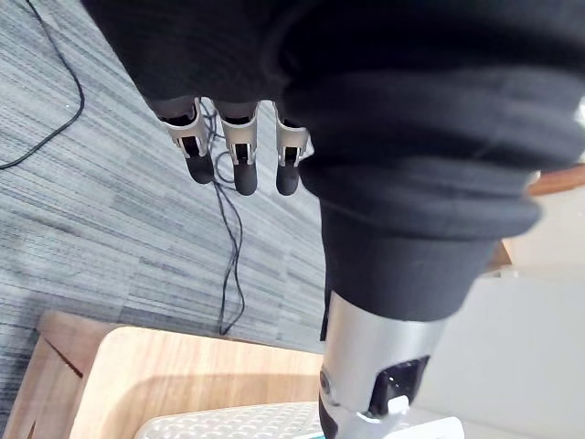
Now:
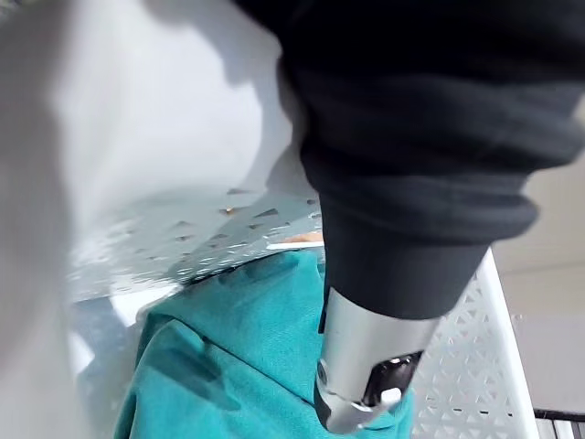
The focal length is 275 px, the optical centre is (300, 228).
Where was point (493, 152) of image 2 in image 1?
on the gripper
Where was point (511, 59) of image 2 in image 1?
on the gripper
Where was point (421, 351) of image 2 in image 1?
on the gripper
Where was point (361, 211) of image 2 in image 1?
on the gripper
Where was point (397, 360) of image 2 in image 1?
on the gripper
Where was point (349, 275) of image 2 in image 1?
on the gripper
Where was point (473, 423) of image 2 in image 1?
out of view
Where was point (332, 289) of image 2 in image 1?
on the gripper
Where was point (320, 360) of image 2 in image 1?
on the gripper
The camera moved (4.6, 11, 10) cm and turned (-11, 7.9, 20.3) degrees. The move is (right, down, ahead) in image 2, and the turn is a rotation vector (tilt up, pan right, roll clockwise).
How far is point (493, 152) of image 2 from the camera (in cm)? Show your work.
Match in image 1: it moves with the camera, so can't triangulate
Depth ≈ 5.3 cm
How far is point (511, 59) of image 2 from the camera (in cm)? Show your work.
Match in image 1: it moves with the camera, so can't triangulate
Depth ≈ 4.4 cm
